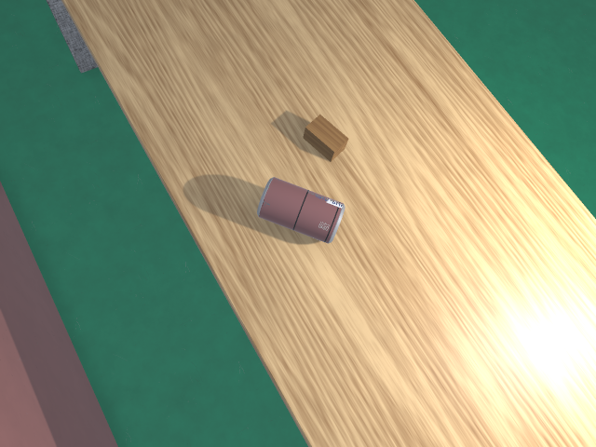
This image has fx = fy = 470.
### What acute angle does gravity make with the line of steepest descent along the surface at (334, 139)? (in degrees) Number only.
90

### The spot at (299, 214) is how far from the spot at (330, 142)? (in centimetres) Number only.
15.2

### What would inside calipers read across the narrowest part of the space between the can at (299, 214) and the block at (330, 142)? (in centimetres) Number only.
8.4

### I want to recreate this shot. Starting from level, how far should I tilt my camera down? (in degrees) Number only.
68

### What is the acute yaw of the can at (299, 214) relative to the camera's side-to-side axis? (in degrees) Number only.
20

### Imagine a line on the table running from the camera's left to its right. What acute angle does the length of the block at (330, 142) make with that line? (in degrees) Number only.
43

